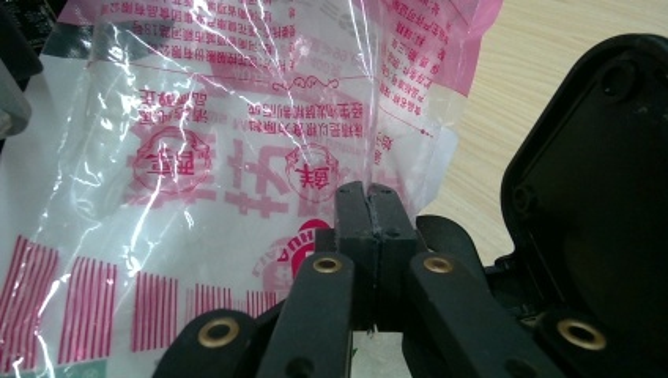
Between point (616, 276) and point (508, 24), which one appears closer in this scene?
point (616, 276)

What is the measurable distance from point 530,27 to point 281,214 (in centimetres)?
34.7

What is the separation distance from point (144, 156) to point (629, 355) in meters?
0.145

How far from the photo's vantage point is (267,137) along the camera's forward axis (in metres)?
0.138

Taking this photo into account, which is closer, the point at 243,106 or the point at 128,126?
the point at 128,126

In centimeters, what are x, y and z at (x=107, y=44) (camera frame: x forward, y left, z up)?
(9.8, 6.5, 4.2)

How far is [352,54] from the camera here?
145 millimetres

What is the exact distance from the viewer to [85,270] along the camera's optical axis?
4.83 inches

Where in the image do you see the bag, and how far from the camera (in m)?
(238, 118), 0.137 m

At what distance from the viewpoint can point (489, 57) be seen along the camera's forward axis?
326 mm

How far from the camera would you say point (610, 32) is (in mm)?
320

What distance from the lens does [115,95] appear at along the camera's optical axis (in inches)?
4.12

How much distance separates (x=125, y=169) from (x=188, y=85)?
1.65 inches

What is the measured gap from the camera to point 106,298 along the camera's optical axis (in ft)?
0.409

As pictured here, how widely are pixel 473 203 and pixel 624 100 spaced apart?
16.3 cm

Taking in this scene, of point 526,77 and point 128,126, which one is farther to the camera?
point 526,77

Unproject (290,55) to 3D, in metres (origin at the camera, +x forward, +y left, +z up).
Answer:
(0.145, 0.018, 0.056)

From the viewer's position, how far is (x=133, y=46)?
0.103 metres
